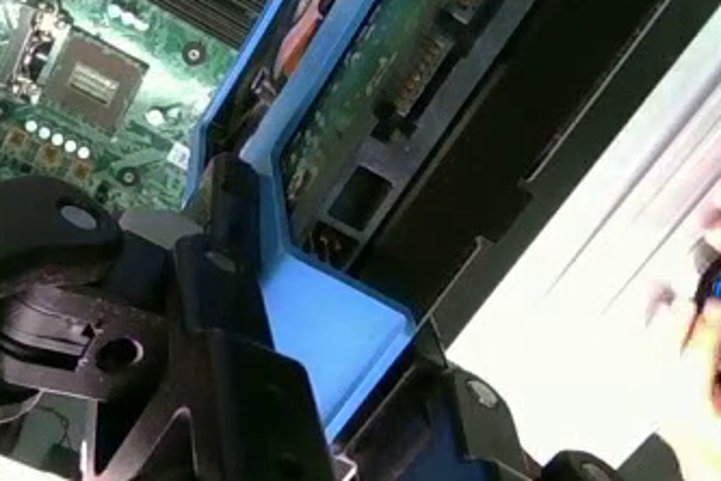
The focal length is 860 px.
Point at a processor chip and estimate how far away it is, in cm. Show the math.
Position in the image: (96, 81)
Edges: (54, 63), (132, 101)
Apparent span = sqrt((132 - 54)^2 + (101 - 63)^2) = 87 px
Real span ≈ 4.3 cm
Distance from the camera = focal length * real span / apparent span = 860 * 4.3 / 87 = 42.5 cm
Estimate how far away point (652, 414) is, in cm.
55.0
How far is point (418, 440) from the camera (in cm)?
12.8
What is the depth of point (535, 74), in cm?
12.5
